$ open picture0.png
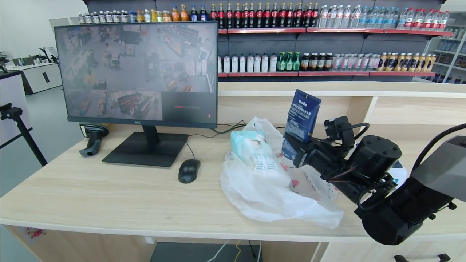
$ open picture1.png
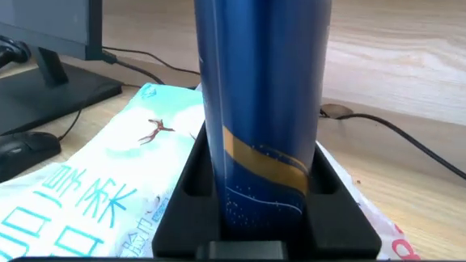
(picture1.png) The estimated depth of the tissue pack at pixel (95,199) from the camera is 14 centimeters.
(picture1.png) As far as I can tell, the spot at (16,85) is 47 centimeters from the camera.
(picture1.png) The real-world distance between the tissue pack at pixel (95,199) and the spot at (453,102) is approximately 41 centimeters.
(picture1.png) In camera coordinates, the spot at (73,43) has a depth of 27 centimeters.
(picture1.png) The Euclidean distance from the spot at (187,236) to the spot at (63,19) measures 30 centimeters.
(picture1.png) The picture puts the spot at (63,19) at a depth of 27 centimeters.
